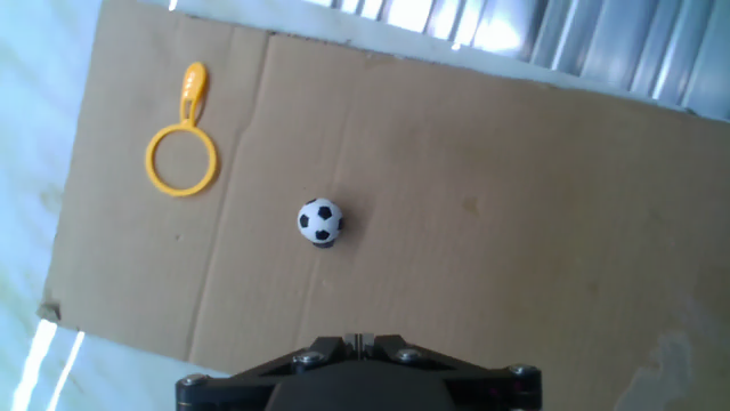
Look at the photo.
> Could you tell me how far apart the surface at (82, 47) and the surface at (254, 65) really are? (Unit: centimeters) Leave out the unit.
15.8
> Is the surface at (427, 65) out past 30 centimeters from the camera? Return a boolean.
True
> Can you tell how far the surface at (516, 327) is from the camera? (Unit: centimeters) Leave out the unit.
40.3
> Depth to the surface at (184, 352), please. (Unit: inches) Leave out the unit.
17.1
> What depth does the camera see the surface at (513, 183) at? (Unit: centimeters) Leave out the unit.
40.4
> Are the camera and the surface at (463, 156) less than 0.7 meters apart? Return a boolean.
True
